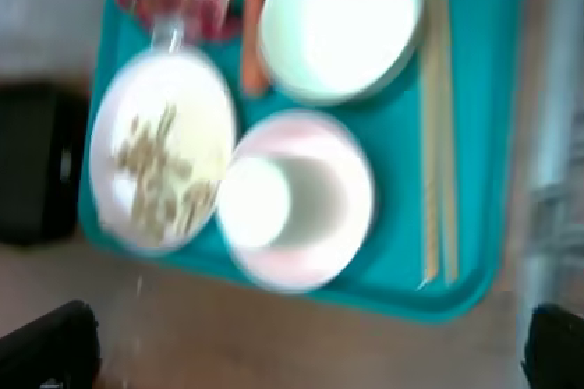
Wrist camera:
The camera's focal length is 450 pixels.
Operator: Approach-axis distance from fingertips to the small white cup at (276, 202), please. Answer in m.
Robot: 0.165 m
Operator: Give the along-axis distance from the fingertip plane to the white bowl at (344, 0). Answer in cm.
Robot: 26.7 cm
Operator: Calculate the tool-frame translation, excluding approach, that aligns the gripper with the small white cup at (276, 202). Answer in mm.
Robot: 22 mm to the left, 64 mm down
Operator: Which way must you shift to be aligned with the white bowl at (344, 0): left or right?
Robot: right
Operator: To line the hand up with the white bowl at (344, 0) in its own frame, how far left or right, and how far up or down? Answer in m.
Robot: 0.022 m to the right, 0.042 m up
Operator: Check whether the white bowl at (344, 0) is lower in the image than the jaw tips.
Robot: no
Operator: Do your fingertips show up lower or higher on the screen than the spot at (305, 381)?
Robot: higher
